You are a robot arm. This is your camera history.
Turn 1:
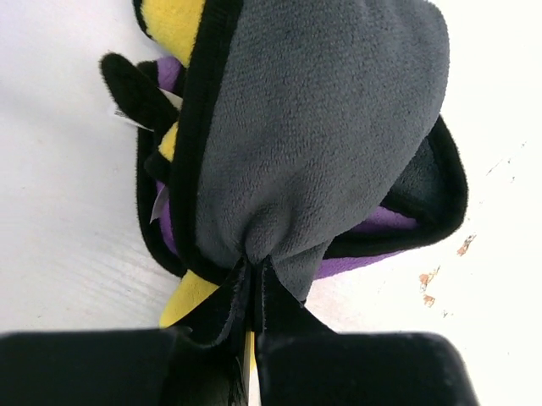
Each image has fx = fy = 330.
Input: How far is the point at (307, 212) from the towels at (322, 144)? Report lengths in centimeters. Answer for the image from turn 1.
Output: 2.6 cm
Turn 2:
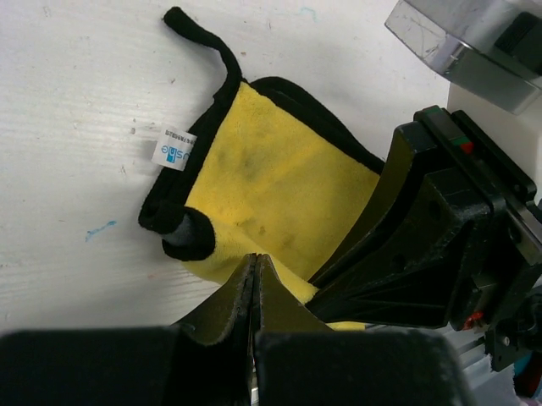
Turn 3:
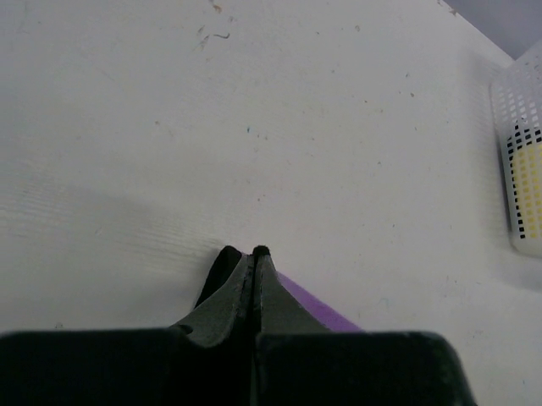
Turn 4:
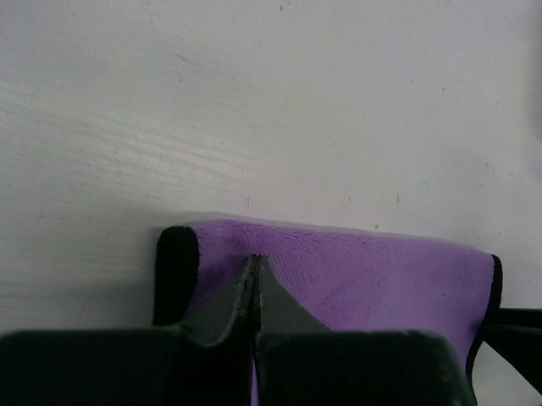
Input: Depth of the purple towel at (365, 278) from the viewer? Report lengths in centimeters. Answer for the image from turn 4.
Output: 20.7 cm
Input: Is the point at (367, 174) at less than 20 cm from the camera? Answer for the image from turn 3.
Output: No
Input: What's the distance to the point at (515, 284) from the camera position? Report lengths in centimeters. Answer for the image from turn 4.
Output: 37.1 cm
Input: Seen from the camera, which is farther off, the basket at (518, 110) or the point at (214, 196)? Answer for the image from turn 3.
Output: The basket at (518, 110)
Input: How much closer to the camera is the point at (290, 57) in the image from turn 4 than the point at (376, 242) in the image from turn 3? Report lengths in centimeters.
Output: 16.4 cm
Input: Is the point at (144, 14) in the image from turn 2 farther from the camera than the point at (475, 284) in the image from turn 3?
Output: No
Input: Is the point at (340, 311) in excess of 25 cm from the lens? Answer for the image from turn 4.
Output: No
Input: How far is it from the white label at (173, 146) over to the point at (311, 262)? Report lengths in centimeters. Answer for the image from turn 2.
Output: 11.4 cm
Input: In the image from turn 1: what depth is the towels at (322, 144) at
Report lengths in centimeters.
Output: 11.7 cm
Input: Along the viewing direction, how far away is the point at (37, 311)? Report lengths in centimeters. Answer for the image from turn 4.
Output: 11.6 cm
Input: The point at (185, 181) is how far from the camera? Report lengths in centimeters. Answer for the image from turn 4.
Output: 14.6 cm
